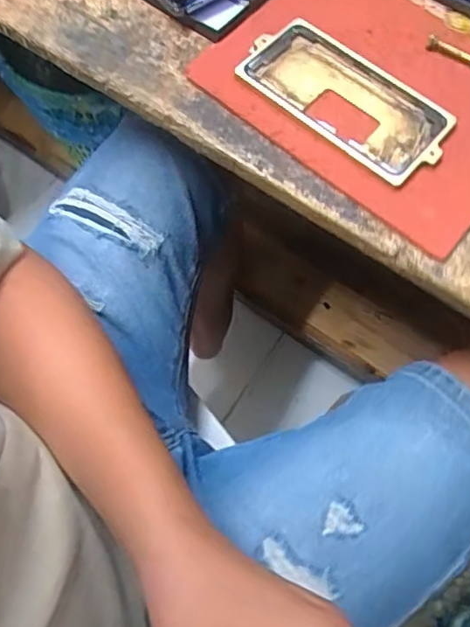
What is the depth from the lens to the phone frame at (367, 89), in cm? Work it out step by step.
Edge pixels: (259, 37), (437, 163)
Physical size across the line of sight ~ 17.4 cm
Apparent size = sqrt((437 - 259)**2 + (163 - 37)**2) = 218 px
Focal length ~ 580 px
Distance from the camera = focal length * physical size / apparent size = 580 * 17.4 / 218 = 46.3 cm
